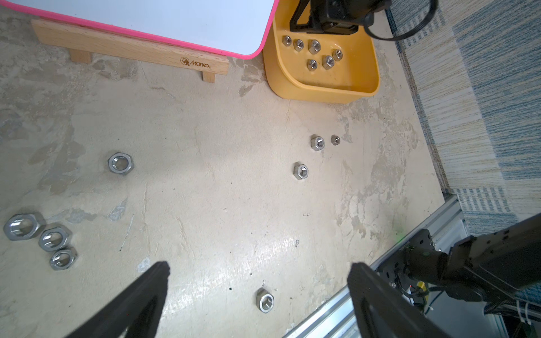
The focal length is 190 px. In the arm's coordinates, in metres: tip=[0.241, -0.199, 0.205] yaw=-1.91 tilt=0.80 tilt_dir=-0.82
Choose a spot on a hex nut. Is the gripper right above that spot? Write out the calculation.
Hex nut: pixel (318, 143)
Going straight down, the gripper lands at: (203, 231)
Offset right in the picture ≈ 0.207 m
Offset up in the picture ≈ 0.144 m
Picture right, in the arm's axes = (cos(yaw), sin(yaw)) = (cos(-1.91), sin(-1.91)) = (-0.333, -0.943)
Picture up, in the arm's axes = (-sin(yaw), cos(yaw)) = (0.943, -0.333)
Move = offset right × picture right + offset up × picture up = 0.207 × (-0.333, -0.943) + 0.144 × (0.943, -0.333) = (0.067, -0.243) m
Goal = tip + move = (0.241, -0.199) + (0.067, -0.243) = (0.308, -0.442) m
Length of the move = √(0.067² + (-0.243)²) = 0.252 m
Lined up (within 0.02 m)? 0.252 ≥ 0.02, so no
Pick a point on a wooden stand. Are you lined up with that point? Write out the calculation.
Wooden stand: pixel (85, 40)
Going straight down, the gripper lands at: (203, 231)
Offset right in the picture ≈ -0.137 m
Offset up in the picture ≈ 0.186 m
Picture right, in the arm's axes = (cos(yaw), sin(yaw)) = (cos(-1.91), sin(-1.91)) = (-0.333, -0.943)
Picture up, in the arm's axes = (-sin(yaw), cos(yaw)) = (0.943, -0.333)
Move = offset right × picture right + offset up × picture up = -0.137 × (-0.333, -0.943) + 0.186 × (0.943, -0.333) = (0.221, 0.067) m
Goal = tip + move = (0.241, -0.199) + (0.221, 0.067) = (0.462, -0.132) m
Length of the move = √(0.221² + 0.067²) = 0.231 m
Lined up (within 0.02 m)? 0.231 ≥ 0.02, so no
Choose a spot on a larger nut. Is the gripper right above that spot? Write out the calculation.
Larger nut: pixel (301, 170)
Going straight down, the gripper lands at: (203, 231)
Offset right in the picture ≈ 0.167 m
Offset up in the picture ≈ 0.092 m
Picture right, in the arm's axes = (cos(yaw), sin(yaw)) = (cos(-1.91), sin(-1.91)) = (-0.333, -0.943)
Picture up, in the arm's axes = (-sin(yaw), cos(yaw)) = (0.943, -0.333)
Move = offset right × picture right + offset up × picture up = 0.167 × (-0.333, -0.943) + 0.092 × (0.943, -0.333) = (0.031, -0.188) m
Goal = tip + move = (0.241, -0.199) + (0.031, -0.188) = (0.272, -0.387) m
Length of the move = √(0.031² + (-0.188)²) = 0.191 m
Lined up (within 0.02 m)? 0.191 ≥ 0.02, so no
